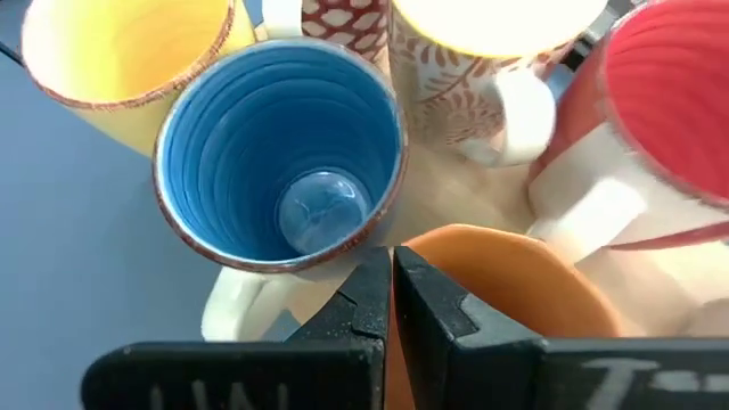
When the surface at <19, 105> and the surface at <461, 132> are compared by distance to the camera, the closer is the surface at <461, 132>.
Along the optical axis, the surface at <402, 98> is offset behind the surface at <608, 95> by 6.9 centimetres.
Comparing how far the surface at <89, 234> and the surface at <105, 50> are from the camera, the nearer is the surface at <105, 50>.
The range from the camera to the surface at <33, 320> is 25.8 centimetres.
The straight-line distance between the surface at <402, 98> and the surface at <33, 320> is 29.4 centimetres.
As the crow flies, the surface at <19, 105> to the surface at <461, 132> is 37.6 centimetres.
